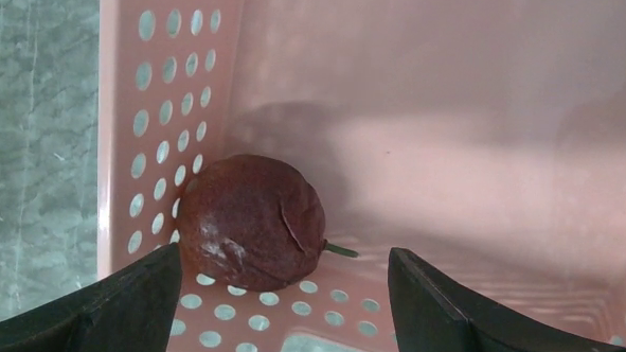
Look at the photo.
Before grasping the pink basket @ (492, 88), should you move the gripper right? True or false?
true
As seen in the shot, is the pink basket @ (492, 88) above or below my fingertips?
above
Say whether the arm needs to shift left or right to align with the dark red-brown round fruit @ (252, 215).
left
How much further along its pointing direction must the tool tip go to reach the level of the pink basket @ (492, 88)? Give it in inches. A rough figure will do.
3
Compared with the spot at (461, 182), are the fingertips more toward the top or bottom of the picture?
bottom
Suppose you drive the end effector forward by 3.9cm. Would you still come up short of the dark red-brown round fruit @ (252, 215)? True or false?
false
